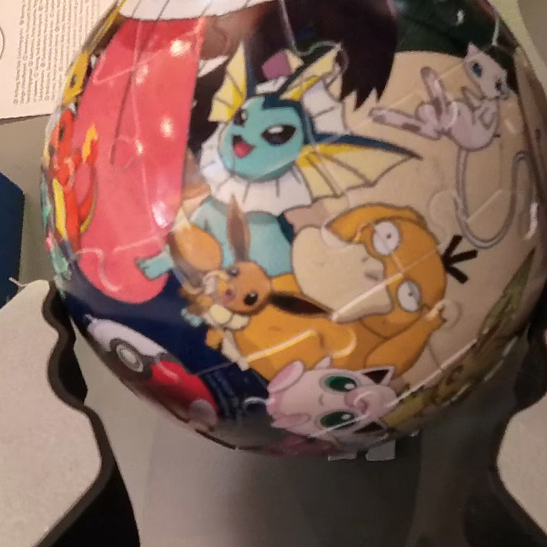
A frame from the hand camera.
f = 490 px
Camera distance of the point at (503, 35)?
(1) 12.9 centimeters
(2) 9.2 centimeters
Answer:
(2) 9.2 centimeters
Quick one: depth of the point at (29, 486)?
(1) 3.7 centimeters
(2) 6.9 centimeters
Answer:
(2) 6.9 centimeters
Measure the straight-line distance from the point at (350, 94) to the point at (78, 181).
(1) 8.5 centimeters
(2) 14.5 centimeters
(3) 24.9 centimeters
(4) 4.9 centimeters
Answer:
(4) 4.9 centimeters
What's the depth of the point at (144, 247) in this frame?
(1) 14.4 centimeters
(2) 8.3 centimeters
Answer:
(2) 8.3 centimeters
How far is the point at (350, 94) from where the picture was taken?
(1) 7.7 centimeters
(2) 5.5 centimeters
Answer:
(1) 7.7 centimeters
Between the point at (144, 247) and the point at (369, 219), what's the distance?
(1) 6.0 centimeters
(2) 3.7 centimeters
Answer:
(2) 3.7 centimeters
